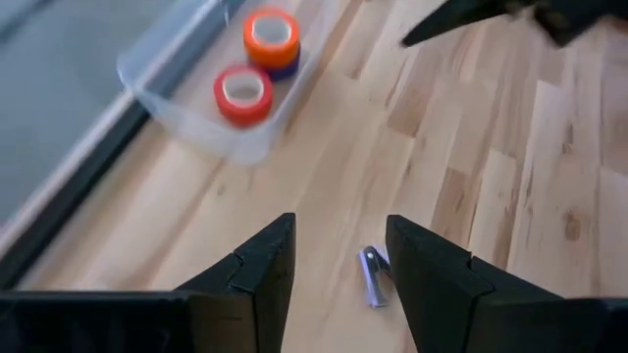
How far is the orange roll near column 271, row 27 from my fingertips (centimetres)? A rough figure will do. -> Approx. 31cm
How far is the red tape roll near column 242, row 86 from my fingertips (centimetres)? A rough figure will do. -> Approx. 29cm
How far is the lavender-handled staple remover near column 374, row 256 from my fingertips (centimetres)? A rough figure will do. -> Approx. 21cm
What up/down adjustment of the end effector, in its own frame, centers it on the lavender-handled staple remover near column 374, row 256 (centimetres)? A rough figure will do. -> Down by 12cm
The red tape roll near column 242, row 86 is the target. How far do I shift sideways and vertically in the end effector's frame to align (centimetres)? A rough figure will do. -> Left by 9cm; up by 3cm
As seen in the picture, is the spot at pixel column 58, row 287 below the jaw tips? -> Yes
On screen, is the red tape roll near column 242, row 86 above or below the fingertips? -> Above
